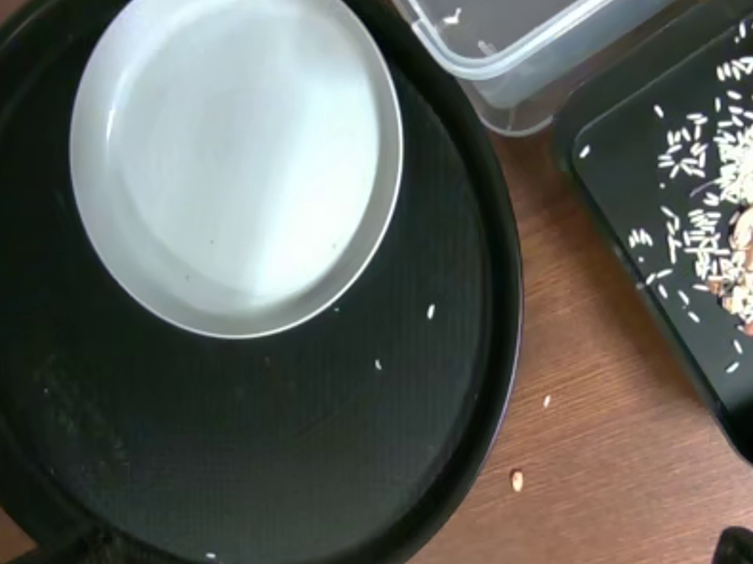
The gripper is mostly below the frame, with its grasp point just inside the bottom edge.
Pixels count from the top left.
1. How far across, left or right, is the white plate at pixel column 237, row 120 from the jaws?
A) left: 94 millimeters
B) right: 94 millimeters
A)
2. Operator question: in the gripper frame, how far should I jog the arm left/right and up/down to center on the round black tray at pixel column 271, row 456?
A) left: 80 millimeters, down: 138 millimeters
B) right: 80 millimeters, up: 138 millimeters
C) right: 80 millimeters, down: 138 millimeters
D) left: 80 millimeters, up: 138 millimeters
A)
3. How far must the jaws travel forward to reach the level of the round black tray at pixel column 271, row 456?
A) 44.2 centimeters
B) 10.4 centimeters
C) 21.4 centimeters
C)
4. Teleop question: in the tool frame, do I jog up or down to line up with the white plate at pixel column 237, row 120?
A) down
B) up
B)
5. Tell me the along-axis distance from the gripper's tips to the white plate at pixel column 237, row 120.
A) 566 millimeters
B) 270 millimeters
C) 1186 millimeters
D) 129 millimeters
B)
